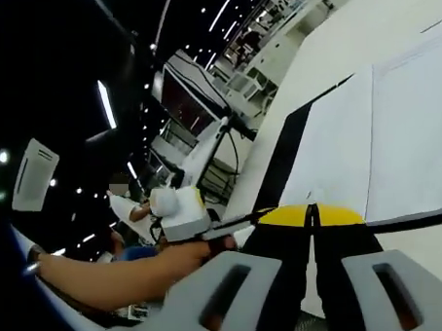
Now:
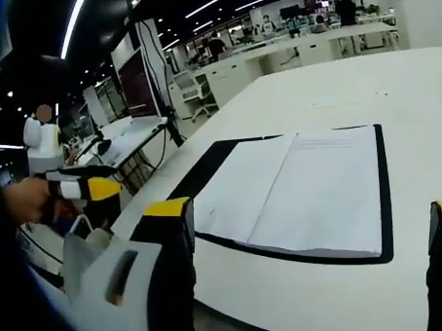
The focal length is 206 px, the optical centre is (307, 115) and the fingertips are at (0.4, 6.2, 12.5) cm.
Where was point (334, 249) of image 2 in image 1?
out of view
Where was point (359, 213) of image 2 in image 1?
out of view
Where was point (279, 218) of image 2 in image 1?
[399, 169]
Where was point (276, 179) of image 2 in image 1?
[372, 124]
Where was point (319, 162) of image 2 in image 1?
[416, 76]
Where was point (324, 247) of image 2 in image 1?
out of view
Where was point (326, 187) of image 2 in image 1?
[441, 102]
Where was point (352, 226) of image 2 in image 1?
out of view
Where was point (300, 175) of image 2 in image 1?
[401, 102]
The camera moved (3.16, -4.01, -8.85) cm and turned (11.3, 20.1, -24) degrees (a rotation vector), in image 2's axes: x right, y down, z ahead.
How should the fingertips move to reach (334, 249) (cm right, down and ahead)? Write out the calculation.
Same point in image 1: out of view, so can't triangulate
Estimated depth: about 20.9 cm
Right of the camera: about 3.2 cm
Down from the camera: about 16.0 cm
From the fingertips = (right, down, depth) - fingertips = (3.2, 16.0, 20.9) - (0.4, 6.2, 12.5) = (2.8, 9.8, 8.4) cm
Between the fingers? no
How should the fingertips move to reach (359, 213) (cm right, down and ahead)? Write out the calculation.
Same point in image 1: out of view, so can't triangulate
Estimated depth: about 25.5 cm
Right of the camera: about 7.2 cm
Down from the camera: about 13.5 cm
From the fingertips = (right, down, depth) - fingertips = (7.2, 13.5, 25.5) - (0.4, 6.2, 12.5) = (6.8, 7.3, 13.0) cm
Between the fingers? no
